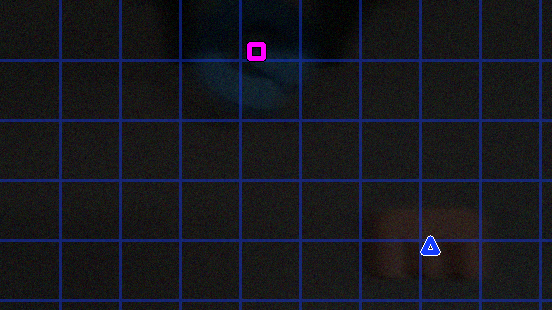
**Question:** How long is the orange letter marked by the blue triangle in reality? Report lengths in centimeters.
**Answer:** Roughly 3 centimetres.

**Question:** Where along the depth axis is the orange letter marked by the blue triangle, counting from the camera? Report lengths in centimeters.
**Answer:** Roughly 16 centimetres.

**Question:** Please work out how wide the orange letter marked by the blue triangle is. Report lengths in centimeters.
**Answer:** Roughly 2 centimetres.

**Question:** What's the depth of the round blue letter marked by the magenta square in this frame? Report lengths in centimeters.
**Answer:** Roughly 15 centimetres.

